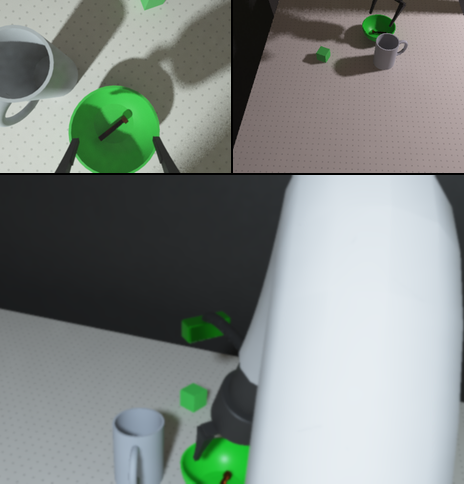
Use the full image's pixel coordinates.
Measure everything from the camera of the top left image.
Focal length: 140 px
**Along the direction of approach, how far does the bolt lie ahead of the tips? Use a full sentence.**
Looking down the gripper's axis, the fingertips are behind the bolt by 45mm.

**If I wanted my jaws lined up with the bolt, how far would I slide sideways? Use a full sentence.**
For the fingers to line up with the bolt, the hand should shift 2mm to the left.

